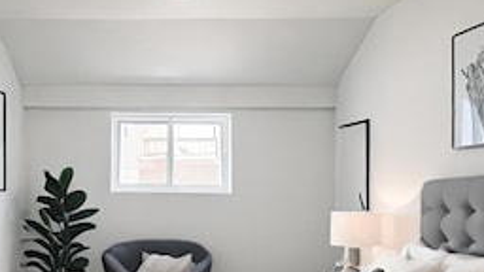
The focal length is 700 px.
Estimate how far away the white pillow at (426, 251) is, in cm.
394.7
